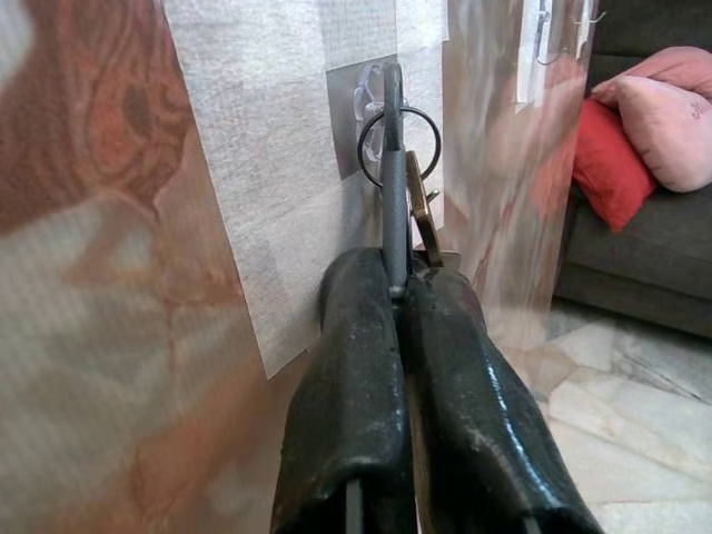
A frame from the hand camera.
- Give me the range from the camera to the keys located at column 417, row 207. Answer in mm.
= 116
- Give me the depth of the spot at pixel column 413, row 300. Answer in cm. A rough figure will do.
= 9
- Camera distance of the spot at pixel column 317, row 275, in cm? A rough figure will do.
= 11
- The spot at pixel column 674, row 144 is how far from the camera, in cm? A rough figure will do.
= 105
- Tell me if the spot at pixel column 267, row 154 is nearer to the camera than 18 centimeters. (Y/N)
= Y.
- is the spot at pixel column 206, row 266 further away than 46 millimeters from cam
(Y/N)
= Y.
